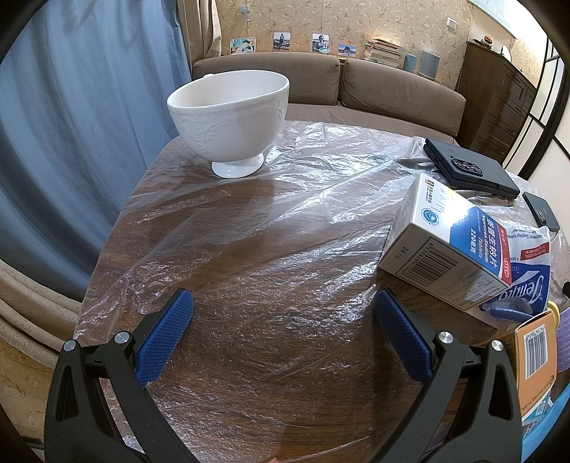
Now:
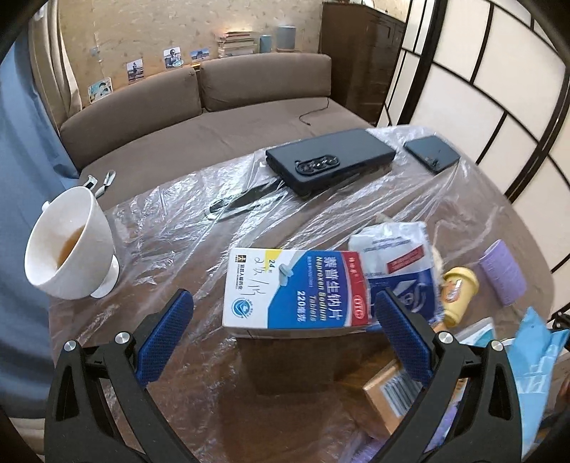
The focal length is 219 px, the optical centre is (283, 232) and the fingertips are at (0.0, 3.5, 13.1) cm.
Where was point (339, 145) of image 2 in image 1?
[482, 164]
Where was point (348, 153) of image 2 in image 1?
[488, 172]
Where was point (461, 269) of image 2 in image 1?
[552, 301]
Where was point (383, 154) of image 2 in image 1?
[512, 188]
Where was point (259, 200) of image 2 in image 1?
[417, 170]
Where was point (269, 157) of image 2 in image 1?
[428, 144]
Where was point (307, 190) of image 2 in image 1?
[455, 183]
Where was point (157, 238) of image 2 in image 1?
[317, 156]
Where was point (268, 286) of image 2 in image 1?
[450, 212]
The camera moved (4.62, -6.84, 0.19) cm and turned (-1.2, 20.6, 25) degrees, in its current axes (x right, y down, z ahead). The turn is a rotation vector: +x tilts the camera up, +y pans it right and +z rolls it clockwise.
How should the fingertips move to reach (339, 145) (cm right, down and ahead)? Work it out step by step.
Match in image 1: (482, 164)
Lens distortion: too large to triangulate
Depth by eye ≈ 23.7 cm
Right of the camera ≈ 6.6 cm
Down from the camera ≈ -10.2 cm
Offset = (right, down, depth) − fingertips = (6.6, -10.2, 23.7) − (0.0, 3.5, 13.1) = (6.6, -13.7, 10.6) cm
Between the fingers? no
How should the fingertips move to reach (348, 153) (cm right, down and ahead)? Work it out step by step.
Match in image 1: (488, 172)
Lens distortion: too large to triangulate
Depth by eye ≈ 22.9 cm
Right of the camera ≈ 7.4 cm
Down from the camera ≈ -9.0 cm
Offset = (right, down, depth) − fingertips = (7.4, -9.0, 22.9) − (0.0, 3.5, 13.1) = (7.4, -12.5, 9.8) cm
Between the fingers? no
